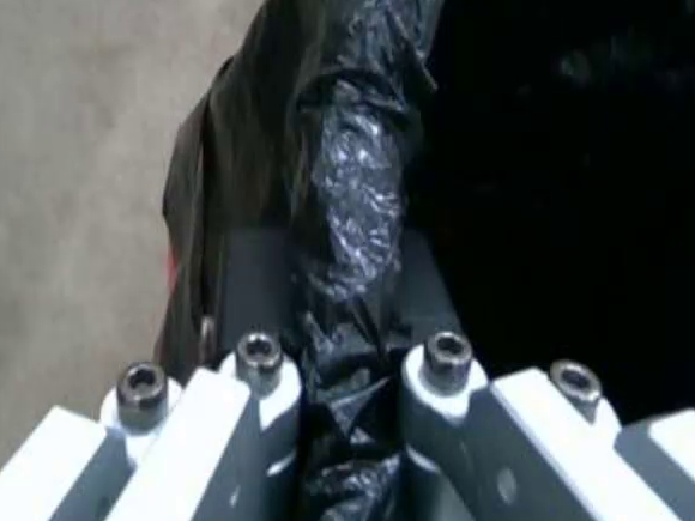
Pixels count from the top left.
Roughly how far is the black bag near (357, 147) from pixel (272, 358) in the actual scene? I need it in cm. Digits only. -> 3.3
From this vantage point, how far off is the black bag near (357, 147)? I need it in cm. Digits only. -> 10.5
Report the depth value at pixel (292, 520). I need it in cm. Digits only. -> 9.4
If I'm looking through this camera, how far away is pixel (370, 59)? I need it in cm. Digits only. -> 10.6
Which one is less deep in the scene, pixel (272, 358) or pixel (23, 412)? -> pixel (272, 358)
Is it pixel (175, 18) or pixel (108, 105) that's farther from the camera? -> pixel (175, 18)
Distance of pixel (406, 496) from the lens? I need it in cm. Digits only. -> 9.6
